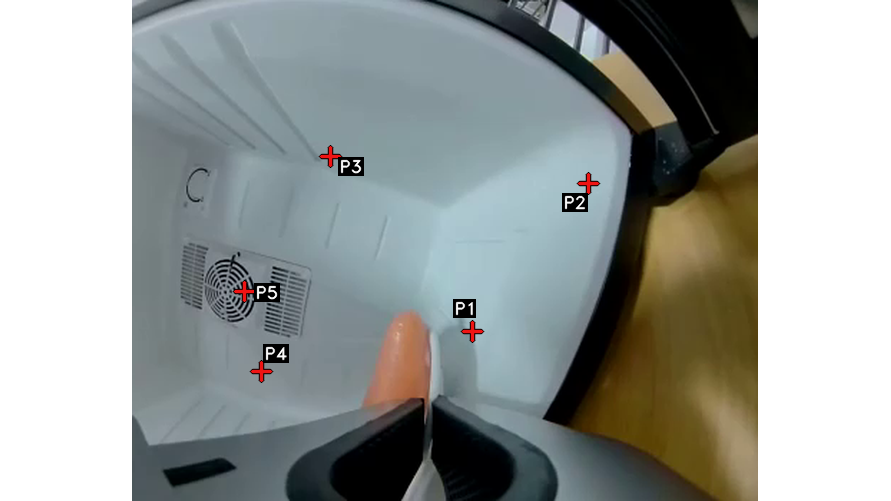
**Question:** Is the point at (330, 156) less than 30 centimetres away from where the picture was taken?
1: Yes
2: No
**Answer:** 1

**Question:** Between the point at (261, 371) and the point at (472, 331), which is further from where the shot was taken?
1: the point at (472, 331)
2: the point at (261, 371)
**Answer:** 2

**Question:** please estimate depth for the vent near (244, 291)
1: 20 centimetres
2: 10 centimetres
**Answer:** 1

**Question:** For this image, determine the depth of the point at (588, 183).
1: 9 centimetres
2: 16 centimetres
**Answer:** 1

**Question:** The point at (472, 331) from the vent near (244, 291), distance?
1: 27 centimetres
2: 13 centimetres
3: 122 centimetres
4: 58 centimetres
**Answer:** 1

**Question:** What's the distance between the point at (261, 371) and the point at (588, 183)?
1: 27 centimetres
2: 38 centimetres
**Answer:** 2

